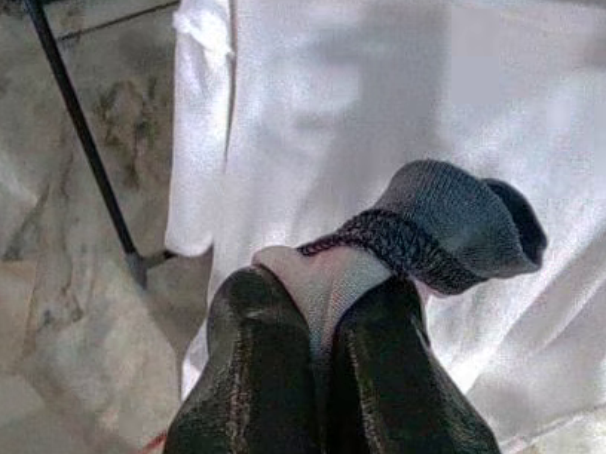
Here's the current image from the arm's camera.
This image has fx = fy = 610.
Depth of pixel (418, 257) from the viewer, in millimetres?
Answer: ~81 millimetres.
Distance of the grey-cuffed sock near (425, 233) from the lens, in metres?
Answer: ~0.081 metres.
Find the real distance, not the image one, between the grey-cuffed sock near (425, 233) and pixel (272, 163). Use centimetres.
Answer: ~42.2 centimetres.
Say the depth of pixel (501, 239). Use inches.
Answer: ~3.4 inches.
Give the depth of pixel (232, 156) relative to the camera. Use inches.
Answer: ~20.1 inches.
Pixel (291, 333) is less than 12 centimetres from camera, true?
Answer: Yes.
